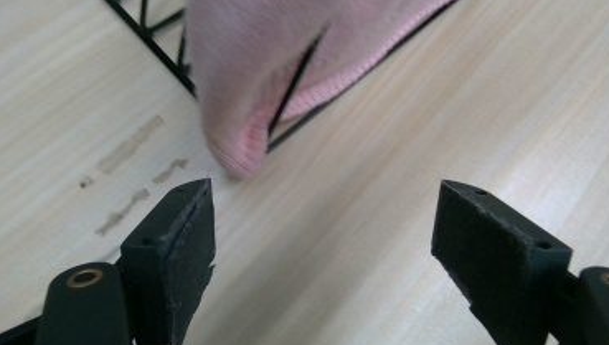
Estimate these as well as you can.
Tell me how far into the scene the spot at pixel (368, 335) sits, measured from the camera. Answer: The spot at pixel (368, 335) sits 15.7 cm from the camera.
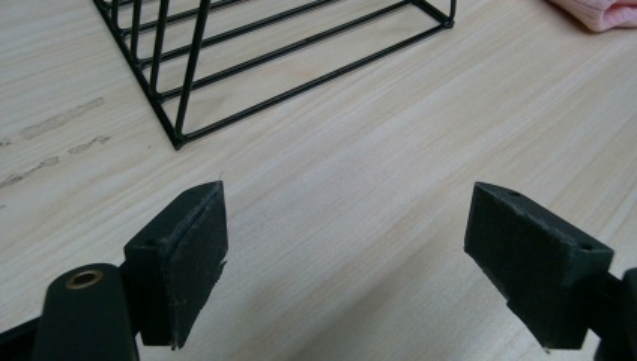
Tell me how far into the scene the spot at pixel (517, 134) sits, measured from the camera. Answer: The spot at pixel (517, 134) sits 17.5 cm from the camera.
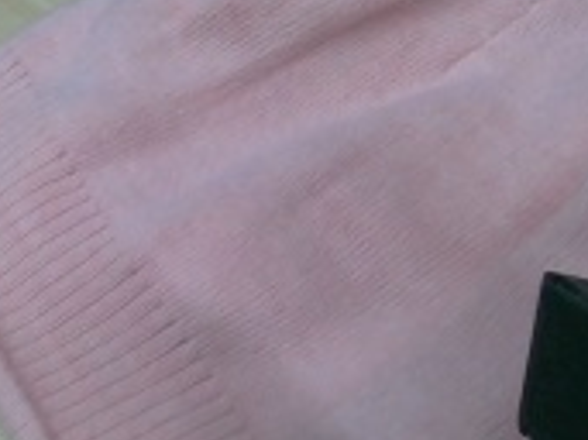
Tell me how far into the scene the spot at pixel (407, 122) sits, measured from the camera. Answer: The spot at pixel (407, 122) sits 20.1 cm from the camera.
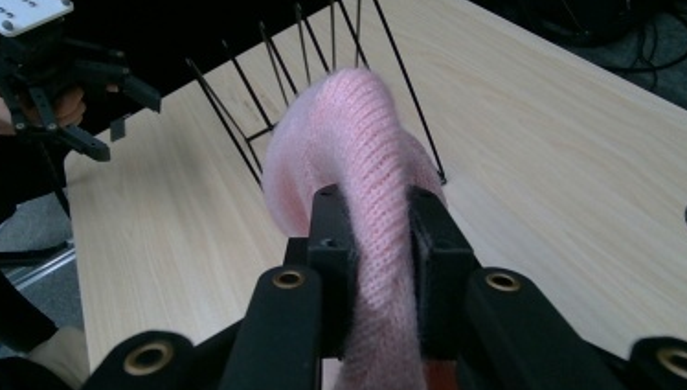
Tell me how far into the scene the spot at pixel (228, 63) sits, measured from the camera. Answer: The spot at pixel (228, 63) sits 59.4 cm from the camera.
